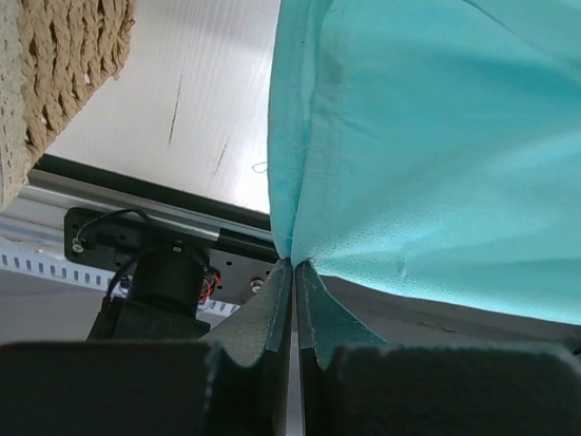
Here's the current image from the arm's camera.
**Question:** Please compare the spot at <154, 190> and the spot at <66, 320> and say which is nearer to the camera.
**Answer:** the spot at <154, 190>

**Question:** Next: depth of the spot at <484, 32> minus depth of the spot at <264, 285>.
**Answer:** 0.115 metres

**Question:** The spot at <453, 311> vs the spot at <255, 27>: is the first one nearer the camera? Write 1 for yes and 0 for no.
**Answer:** 0

